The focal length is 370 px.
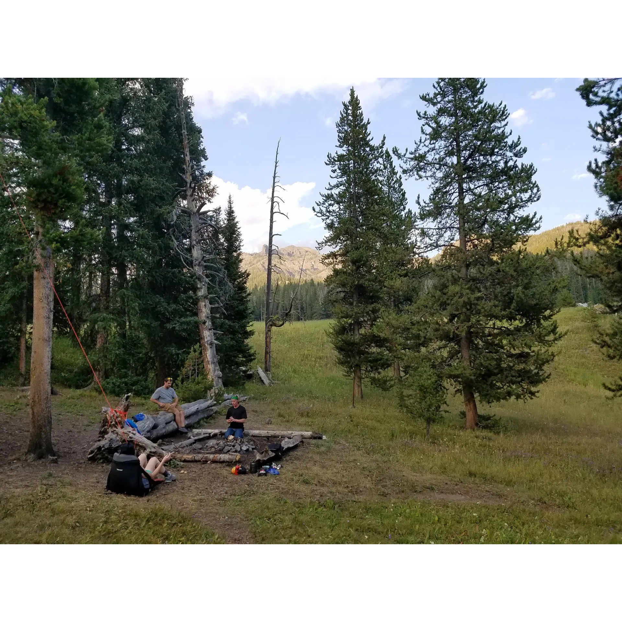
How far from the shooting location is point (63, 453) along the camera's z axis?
9.48 m

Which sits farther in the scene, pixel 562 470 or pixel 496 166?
pixel 496 166

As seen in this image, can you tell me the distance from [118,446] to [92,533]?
4.13 meters

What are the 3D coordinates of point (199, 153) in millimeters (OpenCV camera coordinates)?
(-6386, -9063, 21203)

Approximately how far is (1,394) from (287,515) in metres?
17.1

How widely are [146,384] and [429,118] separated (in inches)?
685

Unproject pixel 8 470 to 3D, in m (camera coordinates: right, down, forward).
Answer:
(-6.45, 3.40, 7.87)

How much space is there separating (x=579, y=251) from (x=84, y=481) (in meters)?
14.1

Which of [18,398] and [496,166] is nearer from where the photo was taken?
[496,166]

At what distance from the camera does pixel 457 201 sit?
1373 centimetres

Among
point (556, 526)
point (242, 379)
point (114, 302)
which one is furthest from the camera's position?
point (242, 379)

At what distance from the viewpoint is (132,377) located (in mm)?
18359

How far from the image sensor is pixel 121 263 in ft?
61.5

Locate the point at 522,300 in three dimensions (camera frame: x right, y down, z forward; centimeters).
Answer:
(707, -35, 1234)

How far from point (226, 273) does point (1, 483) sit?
15.4m

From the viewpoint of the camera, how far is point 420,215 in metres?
14.1

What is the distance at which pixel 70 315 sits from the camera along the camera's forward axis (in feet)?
62.3

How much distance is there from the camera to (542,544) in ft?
18.6

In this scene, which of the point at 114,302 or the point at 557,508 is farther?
the point at 114,302

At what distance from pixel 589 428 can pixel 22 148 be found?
74.2 feet

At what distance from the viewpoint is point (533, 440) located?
12.9 meters

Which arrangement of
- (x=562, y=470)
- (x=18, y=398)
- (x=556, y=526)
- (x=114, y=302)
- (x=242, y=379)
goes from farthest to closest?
(x=242, y=379) > (x=114, y=302) > (x=18, y=398) > (x=562, y=470) > (x=556, y=526)

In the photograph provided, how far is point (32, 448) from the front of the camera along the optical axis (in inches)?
343
